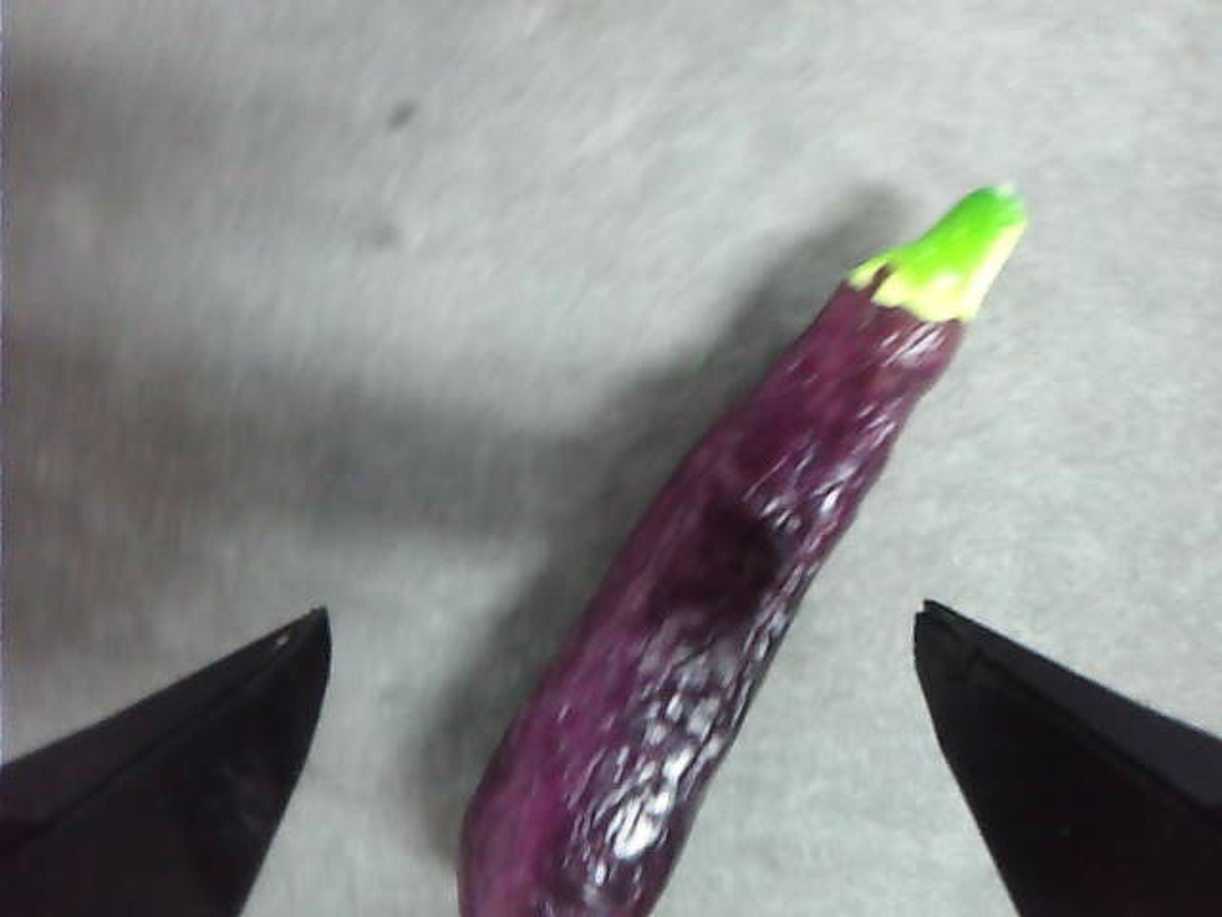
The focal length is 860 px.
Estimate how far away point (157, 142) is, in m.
0.183
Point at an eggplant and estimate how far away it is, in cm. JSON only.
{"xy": [716, 614], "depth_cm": 16.1}
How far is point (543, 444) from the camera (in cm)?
19.0
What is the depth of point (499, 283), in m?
0.188
